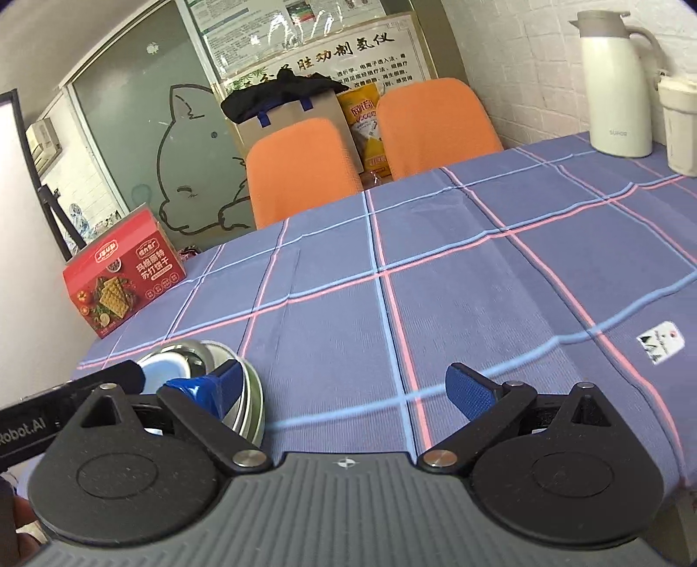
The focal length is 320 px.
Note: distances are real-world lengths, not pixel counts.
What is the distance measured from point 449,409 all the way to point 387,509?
167 millimetres

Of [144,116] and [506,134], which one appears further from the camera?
[144,116]

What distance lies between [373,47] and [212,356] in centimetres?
139.7

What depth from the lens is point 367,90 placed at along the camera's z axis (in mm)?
1202

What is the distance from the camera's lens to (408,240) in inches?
15.07

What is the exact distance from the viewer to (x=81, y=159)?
4.401 feet

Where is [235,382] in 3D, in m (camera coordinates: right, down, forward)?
(-0.046, 0.040, 0.125)

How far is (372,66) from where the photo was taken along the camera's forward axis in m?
1.171

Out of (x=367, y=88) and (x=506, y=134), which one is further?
(x=367, y=88)

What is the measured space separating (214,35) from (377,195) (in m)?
1.263

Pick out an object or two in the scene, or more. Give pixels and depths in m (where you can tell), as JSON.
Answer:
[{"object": "steel bowl", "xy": [248, 397]}, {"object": "blue bowl", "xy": [164, 371], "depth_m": 0.239}]

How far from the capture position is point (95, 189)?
145.5 cm

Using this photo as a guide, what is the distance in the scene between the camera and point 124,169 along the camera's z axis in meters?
1.408

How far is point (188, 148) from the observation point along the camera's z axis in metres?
1.385

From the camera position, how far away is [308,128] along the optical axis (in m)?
0.912

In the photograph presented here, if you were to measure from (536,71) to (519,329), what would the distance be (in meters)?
0.869

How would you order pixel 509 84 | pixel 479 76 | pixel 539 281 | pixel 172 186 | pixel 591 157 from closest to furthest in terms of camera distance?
1. pixel 539 281
2. pixel 591 157
3. pixel 509 84
4. pixel 479 76
5. pixel 172 186

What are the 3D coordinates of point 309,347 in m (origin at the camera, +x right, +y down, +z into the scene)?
(-0.035, 0.058, 0.291)
